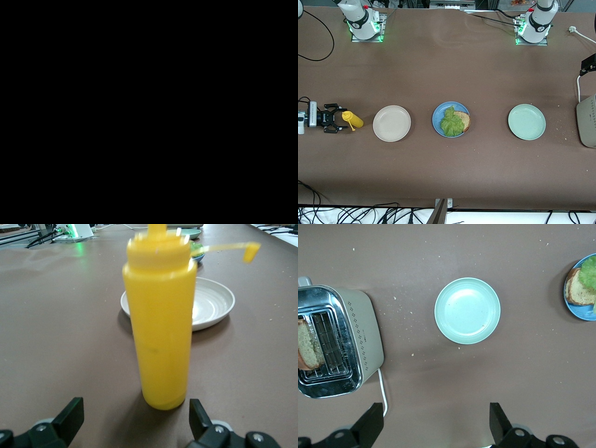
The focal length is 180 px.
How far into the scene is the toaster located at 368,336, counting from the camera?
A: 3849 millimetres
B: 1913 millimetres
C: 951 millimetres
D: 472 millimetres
D
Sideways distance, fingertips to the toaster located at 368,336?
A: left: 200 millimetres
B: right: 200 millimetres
A
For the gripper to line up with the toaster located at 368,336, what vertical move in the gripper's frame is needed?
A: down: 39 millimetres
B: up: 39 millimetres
B
